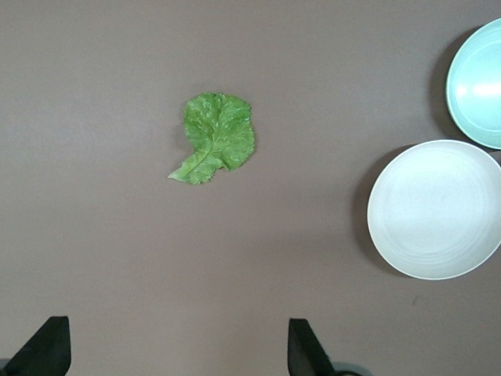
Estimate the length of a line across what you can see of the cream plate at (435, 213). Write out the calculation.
Real span ≈ 22.2 cm
Opposite edges: (435, 141), (435, 278)
Apparent span = 278 − 141 = 137 px
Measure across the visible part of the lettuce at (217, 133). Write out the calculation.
Real span ≈ 14.1 cm
Opposite edges: (207, 180), (227, 94)
Apparent span = √((227 − 207)² + (180 − 94)²) = 88 px
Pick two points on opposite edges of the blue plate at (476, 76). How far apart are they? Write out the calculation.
Real span ≈ 16.1 cm
Opposite edges: (475, 33), (475, 141)
Apparent span = 141 − 33 = 108 px
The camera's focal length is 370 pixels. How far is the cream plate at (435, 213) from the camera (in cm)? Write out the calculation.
Distance from the camera = focal length × real span / apparent span = 370 × 22.2 / 137 = 60.0 cm
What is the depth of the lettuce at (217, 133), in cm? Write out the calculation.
Distance from the camera = focal length × real span / apparent span = 370 × 14.1 / 88 = 59.3 cm
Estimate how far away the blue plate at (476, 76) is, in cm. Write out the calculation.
Distance from the camera = focal length × real span / apparent span = 370 × 16.1 / 108 = 55.2 cm
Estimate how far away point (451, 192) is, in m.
0.594
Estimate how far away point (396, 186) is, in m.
0.600
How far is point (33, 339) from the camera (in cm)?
12.9
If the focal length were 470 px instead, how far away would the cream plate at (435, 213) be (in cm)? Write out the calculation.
Distance from the camera = focal length × real span / apparent span = 470 × 22.2 / 137 = 76.2 cm
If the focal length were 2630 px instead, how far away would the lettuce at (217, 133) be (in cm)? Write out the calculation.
Distance from the camera = focal length × real span / apparent span = 2630 × 14.1 / 88 = 421.4 cm
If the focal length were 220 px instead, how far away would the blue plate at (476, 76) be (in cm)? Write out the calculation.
Distance from the camera = focal length × real span / apparent span = 220 × 16.1 / 108 = 32.8 cm
